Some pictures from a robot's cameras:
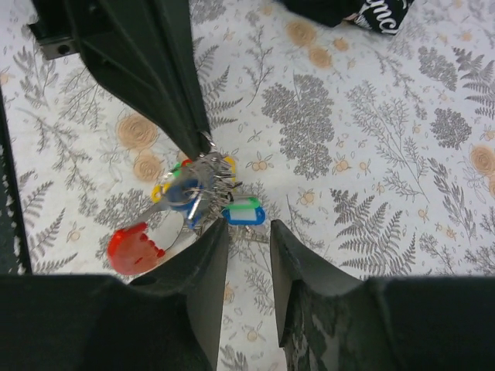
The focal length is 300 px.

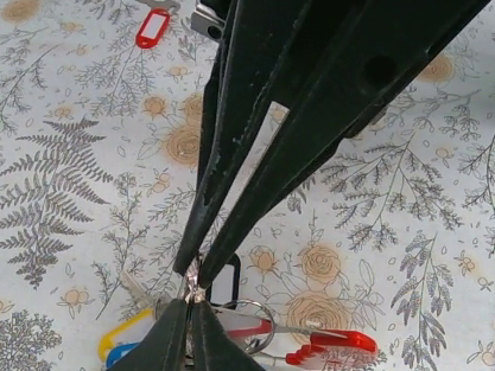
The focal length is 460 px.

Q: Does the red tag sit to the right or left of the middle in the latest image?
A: left
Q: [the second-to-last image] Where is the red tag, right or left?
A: left
